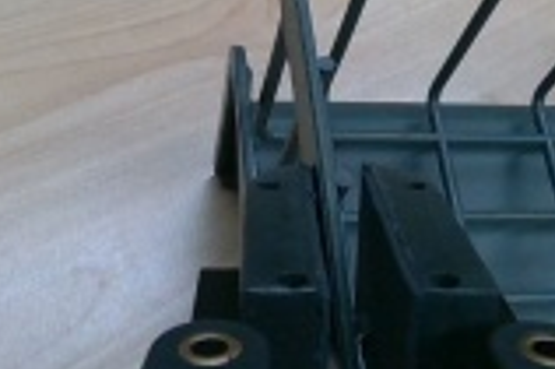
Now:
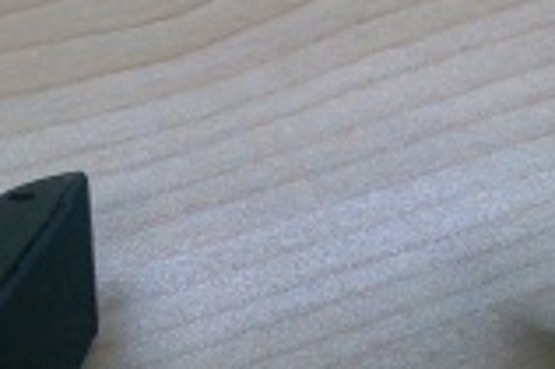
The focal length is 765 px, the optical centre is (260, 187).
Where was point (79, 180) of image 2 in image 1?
on the gripper
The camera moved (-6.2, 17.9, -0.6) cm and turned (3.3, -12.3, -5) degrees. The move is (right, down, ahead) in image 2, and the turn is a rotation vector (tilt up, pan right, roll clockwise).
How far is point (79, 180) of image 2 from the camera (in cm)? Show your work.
Same point in image 1: it moves with the camera, so can't triangulate
Depth by eye ≈ 9.0 cm
